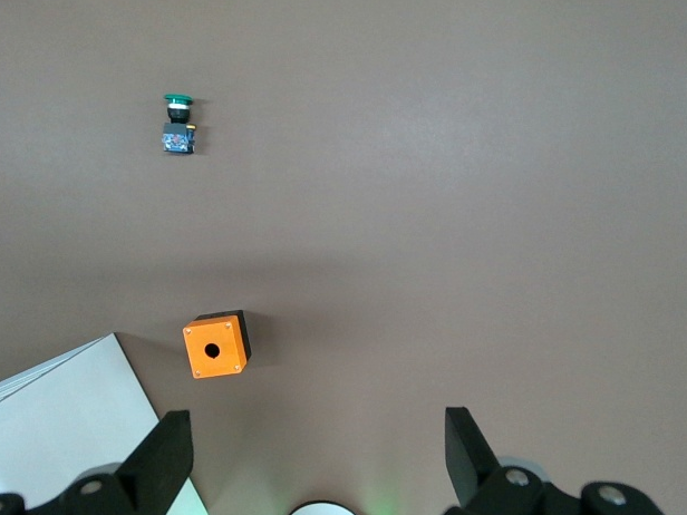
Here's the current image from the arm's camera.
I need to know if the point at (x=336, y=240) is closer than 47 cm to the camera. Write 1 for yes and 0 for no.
0
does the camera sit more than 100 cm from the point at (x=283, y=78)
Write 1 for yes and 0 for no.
0
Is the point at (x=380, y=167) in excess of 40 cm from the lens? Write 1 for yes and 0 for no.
1
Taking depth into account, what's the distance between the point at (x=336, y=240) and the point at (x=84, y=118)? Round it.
approximately 41 cm
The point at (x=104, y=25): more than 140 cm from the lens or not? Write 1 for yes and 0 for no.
0
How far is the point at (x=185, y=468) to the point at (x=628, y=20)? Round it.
approximately 73 cm
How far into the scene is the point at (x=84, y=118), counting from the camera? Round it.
approximately 63 cm
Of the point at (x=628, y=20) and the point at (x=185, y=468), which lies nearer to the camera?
the point at (x=185, y=468)
